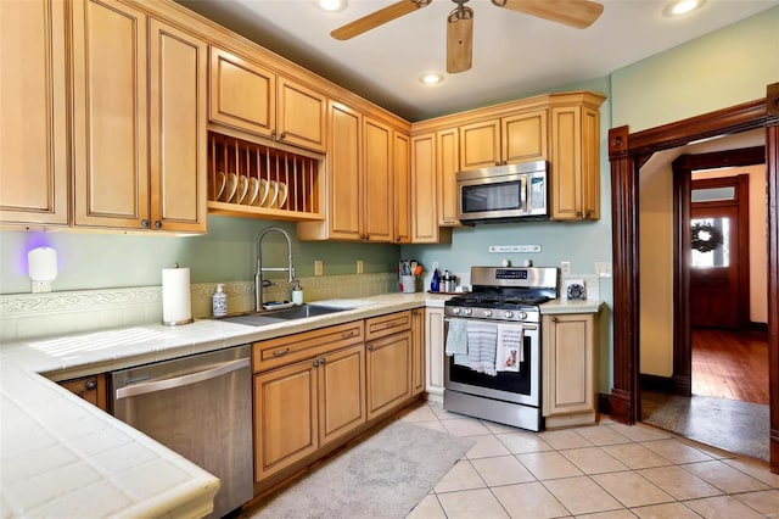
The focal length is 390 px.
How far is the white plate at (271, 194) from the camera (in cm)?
252.5
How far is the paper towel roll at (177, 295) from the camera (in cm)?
201.2
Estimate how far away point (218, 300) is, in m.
2.30
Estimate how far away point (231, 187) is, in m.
2.30
